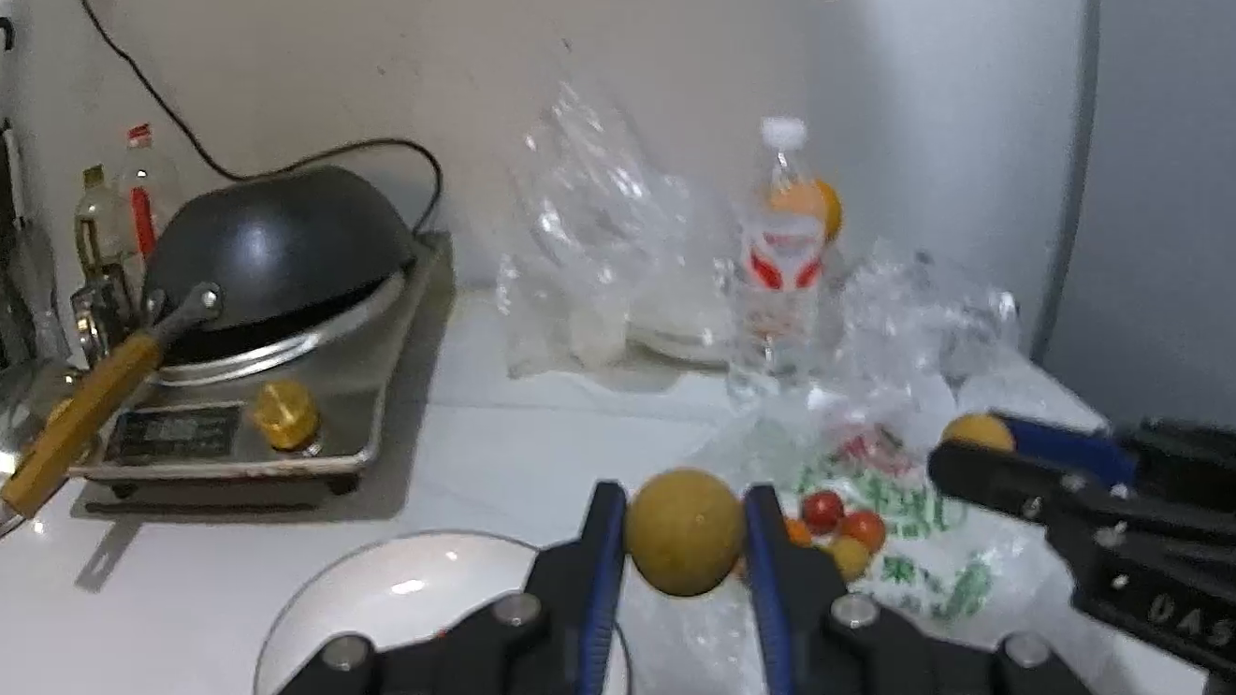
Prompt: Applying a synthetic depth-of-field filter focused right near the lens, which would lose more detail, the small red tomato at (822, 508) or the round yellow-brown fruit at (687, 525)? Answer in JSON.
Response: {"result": "the small red tomato"}

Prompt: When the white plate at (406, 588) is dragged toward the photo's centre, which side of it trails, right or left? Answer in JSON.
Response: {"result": "left"}

